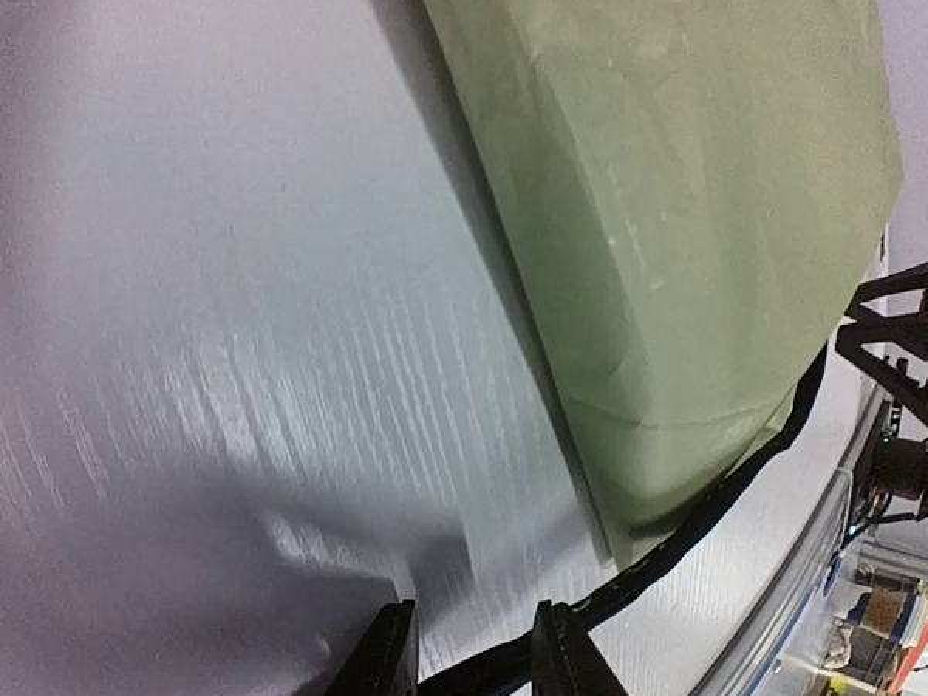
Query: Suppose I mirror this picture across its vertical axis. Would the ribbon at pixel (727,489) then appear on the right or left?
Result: Left
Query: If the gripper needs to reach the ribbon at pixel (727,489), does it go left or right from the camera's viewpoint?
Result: Right
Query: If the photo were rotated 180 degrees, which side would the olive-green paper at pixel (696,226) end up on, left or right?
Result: Left
